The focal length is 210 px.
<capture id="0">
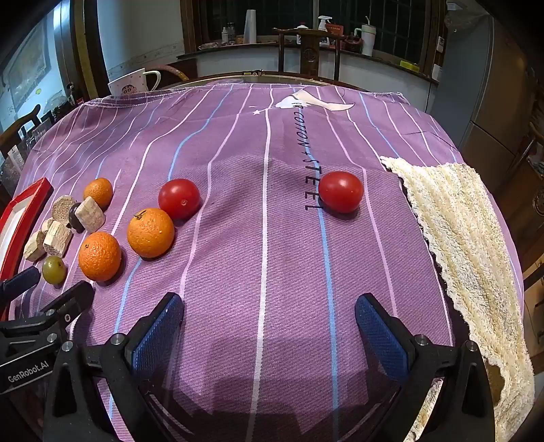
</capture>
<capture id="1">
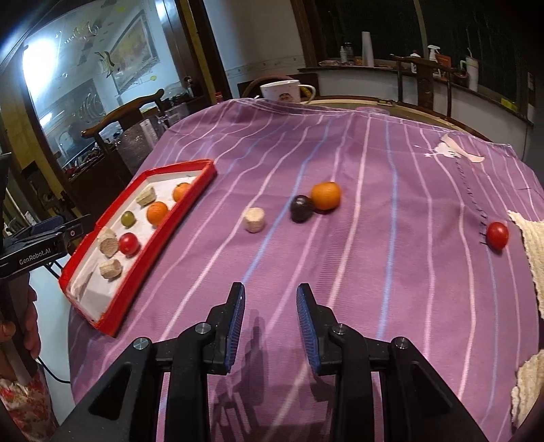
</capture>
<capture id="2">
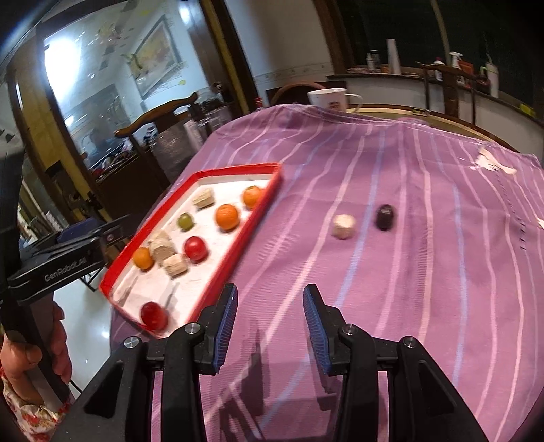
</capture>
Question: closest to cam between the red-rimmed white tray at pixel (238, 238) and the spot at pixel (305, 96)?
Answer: the red-rimmed white tray at pixel (238, 238)

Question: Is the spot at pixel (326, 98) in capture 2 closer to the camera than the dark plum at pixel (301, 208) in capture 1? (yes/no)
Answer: no

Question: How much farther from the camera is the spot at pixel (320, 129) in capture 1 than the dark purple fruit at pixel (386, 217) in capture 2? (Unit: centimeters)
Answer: 17.0 cm

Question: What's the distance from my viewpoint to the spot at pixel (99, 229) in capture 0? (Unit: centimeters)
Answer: 14.2 cm

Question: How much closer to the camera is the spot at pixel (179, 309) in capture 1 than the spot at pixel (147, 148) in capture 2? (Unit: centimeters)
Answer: 51.1 cm

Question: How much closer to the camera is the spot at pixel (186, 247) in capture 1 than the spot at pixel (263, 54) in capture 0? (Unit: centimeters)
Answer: 79.5 cm

